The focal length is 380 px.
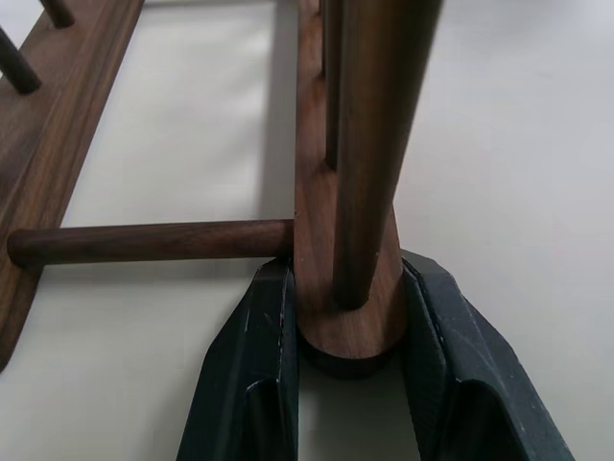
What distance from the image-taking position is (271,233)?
0.309 ft

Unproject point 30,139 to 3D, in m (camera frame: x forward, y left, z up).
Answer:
(0.114, 0.084, 0.028)

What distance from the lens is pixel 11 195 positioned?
0.335ft

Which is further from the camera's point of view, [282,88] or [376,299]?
[282,88]

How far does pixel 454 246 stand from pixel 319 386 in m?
0.053

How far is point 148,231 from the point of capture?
0.094 metres

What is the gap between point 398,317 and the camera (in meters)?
0.078

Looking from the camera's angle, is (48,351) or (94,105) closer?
(48,351)

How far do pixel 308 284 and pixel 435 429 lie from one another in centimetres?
3.6

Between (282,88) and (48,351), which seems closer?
(48,351)

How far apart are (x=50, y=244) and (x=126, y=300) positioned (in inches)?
0.93

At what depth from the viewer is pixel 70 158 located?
0.426ft

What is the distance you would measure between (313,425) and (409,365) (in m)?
0.027

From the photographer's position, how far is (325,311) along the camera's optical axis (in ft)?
0.260

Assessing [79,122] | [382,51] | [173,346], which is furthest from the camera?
[79,122]

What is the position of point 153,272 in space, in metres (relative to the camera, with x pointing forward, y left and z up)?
(0.107, 0.043, -0.011)

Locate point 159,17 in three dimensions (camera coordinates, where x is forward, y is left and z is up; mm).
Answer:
(184, 73, 106)

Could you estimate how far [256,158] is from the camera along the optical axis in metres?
0.128

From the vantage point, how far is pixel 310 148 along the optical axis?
10.6 cm

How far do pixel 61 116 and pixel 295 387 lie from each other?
11.8 cm

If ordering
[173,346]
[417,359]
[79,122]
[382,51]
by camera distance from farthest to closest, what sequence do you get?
1. [79,122]
2. [173,346]
3. [417,359]
4. [382,51]

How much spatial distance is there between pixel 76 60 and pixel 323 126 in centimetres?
10.1

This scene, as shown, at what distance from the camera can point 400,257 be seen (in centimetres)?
8.5
